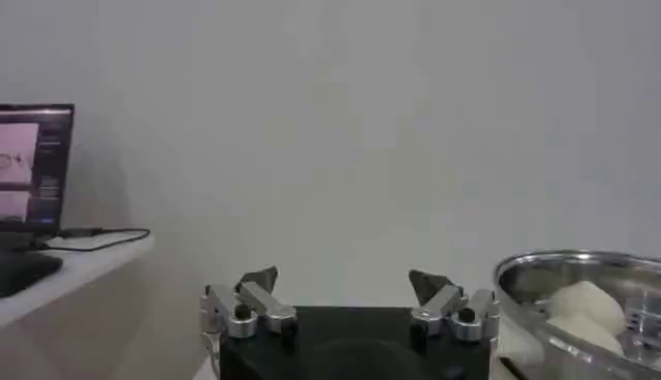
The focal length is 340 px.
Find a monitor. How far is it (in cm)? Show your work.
Location: (35, 126)
Opposite edges: (37, 105), (37, 232)
Size in pixels = 232 − 105 = 127 px
Actual size ≈ 24.9 cm
Depth = focal length × actual size ÷ size in pixels = 340 × 24.9 ÷ 127 = 66.7 cm
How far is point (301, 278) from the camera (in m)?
0.75
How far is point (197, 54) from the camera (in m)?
0.70
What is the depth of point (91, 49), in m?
0.73
